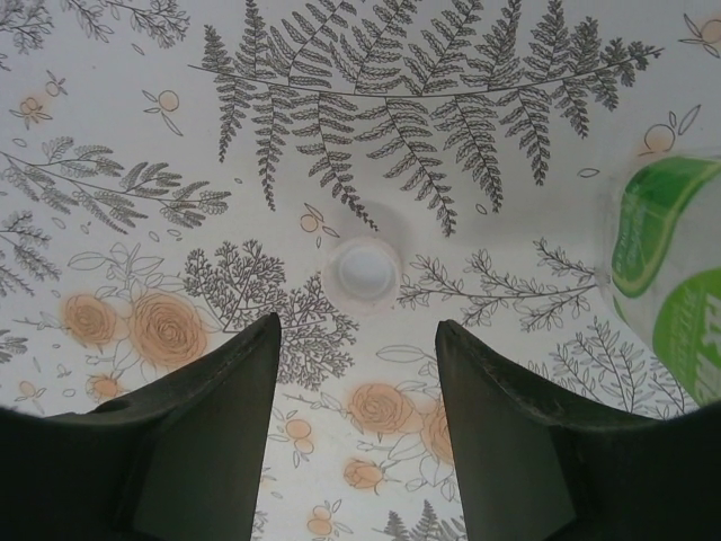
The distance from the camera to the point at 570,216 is 16.3 cm.
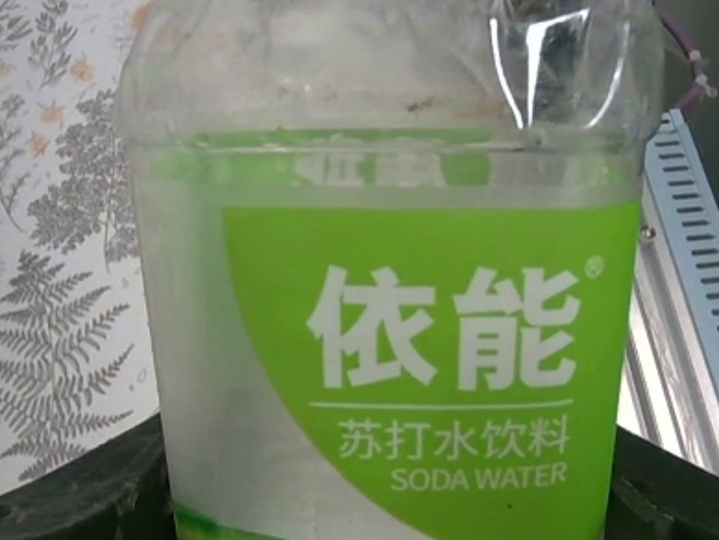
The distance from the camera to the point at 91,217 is 50.2 cm.
